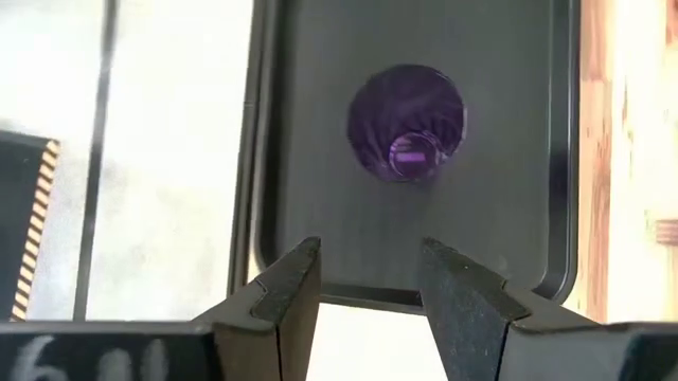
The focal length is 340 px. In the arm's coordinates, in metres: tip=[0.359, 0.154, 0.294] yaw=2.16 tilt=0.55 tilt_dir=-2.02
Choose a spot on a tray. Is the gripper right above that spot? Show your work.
Tray: at (495, 206)
Spot straight below the gripper: (429, 239)
Gap right in the picture ~ 0.072 m
Gap up in the picture ~ 0.035 m
Picture right, in the arm's axes = (cos(yaw), sin(yaw)) = (cos(2.16), sin(2.16)) = (-0.556, 0.831)
Picture up, in the arm's axes = (-sin(yaw), cos(yaw)) = (-0.831, -0.556)
Move = gap right * picture right + gap up * picture up = 0.072 * (-0.556, 0.831) + 0.035 * (-0.831, -0.556) = (-0.069, 0.040) m
Target = tip + move = (0.359, 0.154) + (-0.069, 0.040) = (0.290, 0.194) m
Distance to move = sqrt((-0.069)**2 + 0.040**2) = 0.080 m
Lined up (within 0.02 m)? 0.080 >= 0.02, so no
